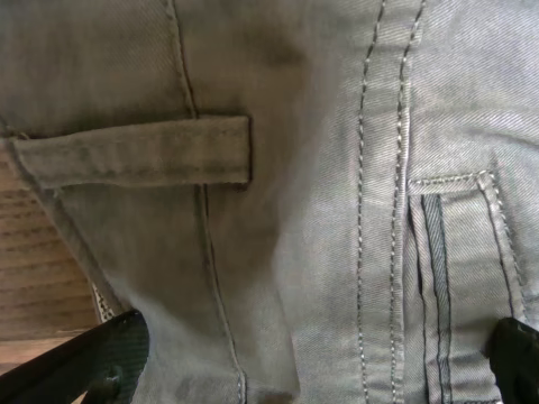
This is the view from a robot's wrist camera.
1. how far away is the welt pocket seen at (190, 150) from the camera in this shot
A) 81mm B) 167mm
A
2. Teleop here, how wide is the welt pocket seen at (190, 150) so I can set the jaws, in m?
0.014m
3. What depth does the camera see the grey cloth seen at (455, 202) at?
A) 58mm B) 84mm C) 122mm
B
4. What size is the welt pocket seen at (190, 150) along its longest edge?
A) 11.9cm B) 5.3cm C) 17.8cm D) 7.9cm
B
